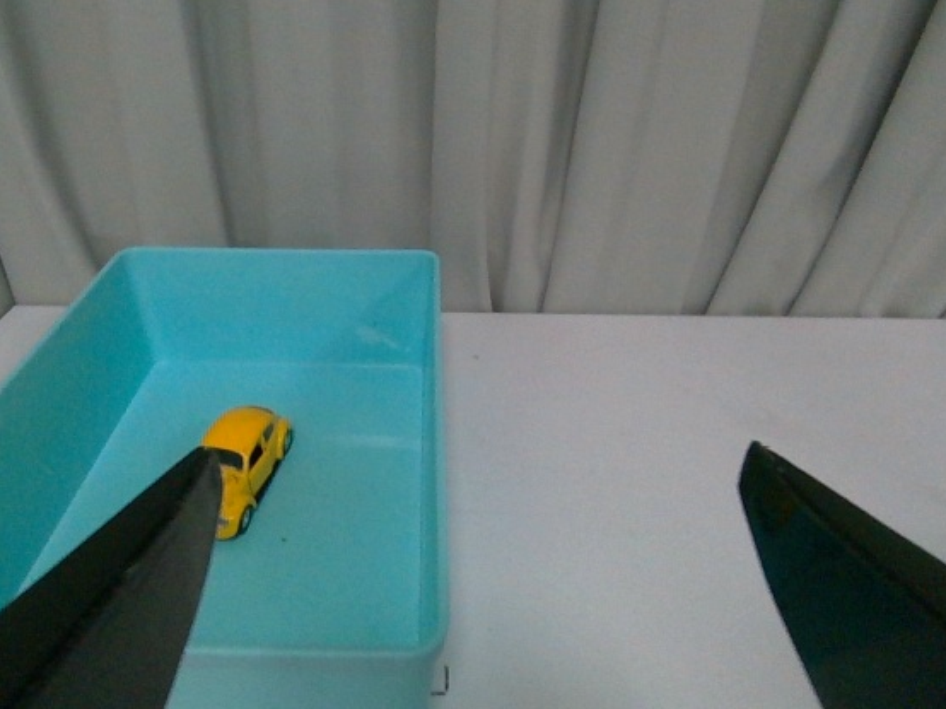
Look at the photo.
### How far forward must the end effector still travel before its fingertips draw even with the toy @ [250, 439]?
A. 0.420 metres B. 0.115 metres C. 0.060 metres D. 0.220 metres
D

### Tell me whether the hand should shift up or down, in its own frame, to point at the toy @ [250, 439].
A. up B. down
B

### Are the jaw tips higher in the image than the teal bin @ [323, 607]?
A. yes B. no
A

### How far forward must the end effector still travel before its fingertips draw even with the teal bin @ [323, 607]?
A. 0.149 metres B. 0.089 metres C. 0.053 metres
A

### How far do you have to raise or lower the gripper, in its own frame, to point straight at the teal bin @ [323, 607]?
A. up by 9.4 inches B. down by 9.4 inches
B

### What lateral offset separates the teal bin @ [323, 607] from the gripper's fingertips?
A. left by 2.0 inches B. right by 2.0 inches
A

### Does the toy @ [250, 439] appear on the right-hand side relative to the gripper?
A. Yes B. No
B

